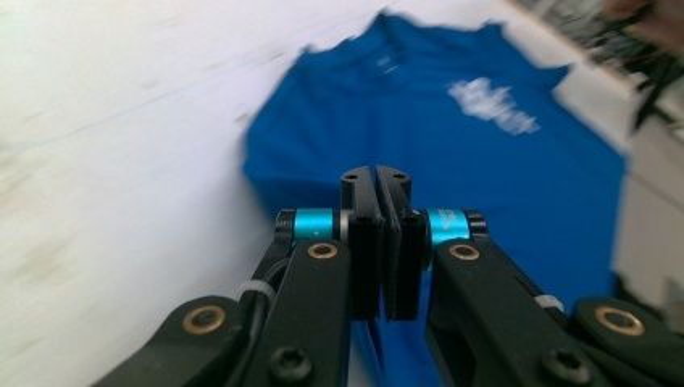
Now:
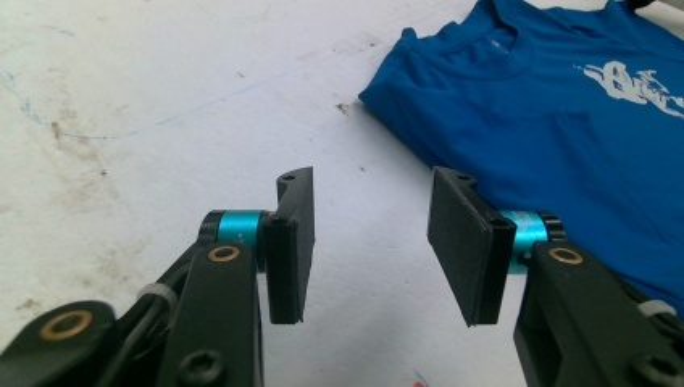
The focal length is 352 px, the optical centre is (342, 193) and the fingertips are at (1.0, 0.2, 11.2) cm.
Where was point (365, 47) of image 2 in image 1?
[270, 59]
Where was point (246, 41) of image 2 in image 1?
[154, 48]
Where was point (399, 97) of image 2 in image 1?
[294, 111]
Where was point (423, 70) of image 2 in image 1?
[317, 85]
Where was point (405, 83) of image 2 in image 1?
[301, 98]
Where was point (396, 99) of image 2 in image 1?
[291, 113]
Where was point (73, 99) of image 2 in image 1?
out of view
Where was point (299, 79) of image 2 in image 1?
[204, 91]
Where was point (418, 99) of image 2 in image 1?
[311, 113]
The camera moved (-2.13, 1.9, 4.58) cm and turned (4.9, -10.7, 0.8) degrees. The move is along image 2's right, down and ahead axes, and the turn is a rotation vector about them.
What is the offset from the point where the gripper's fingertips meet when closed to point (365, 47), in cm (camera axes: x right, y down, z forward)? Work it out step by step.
Same point in image 1: (270, 59)
Lens distortion: small
With the camera's turn undone = (270, 59) rotated by (-4.9, 10.7, -0.8) degrees = (336, 95)
Disparity in y = 95 − 47 = 48 px
Pixels from centre = 95 − 193 = -98 px
Depth = (focal length × move down − pixels from centre × move ahead) ÷ disparity = (352 × 1.9 − (-98) × 4.58) ÷ 48 = (668.8 − (-448.84)) ÷ 48 = 1117.64 ÷ 48 = 23.3 cm
Right of the camera = (x − centre x) × depth ÷ focal length = (365 − 342) × 23.3 ÷ 352 = 1.5 cm
Down from the camera = (y − centre y) × depth ÷ focal length = (47 − 193) × 23.3 ÷ 352 = -9.7 cm
From the fingertips = (right, down, depth) − fingertips = (1.5, -9.7, 23.3) − (1.0, 0.2, 11.2) = (0.5, -9.9, 12.1) cm
Between the fingers? no
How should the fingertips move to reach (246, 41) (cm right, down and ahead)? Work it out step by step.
Same point in image 1: (154, 48)
Lens distortion: small
With the camera's turn undone = (154, 48) rotated by (-4.9, 10.7, -0.8) degrees = (234, 93)
Disparity in y = 93 − 41 = 52 px
Pixels from centre = 93 − 193 = -100 px
Depth = (focal length × move down − pixels from centre × move ahead) ÷ disparity = (352 × 1.9 − (-100) × 4.58) ÷ 52 = (668.8 − (-458)) ÷ 52 = 1126.8 ÷ 52 = 21.7 cm
Right of the camera ≈ -6.0 cm
Down from the camera ≈ -9.5 cm
From the fingertips = (right, down, depth) − fingertips = (-6.0, -9.5, 21.7) − (1.0, 0.2, 11.2) = (-7.0, -9.7, 10.5) cm
Between the fingers? no
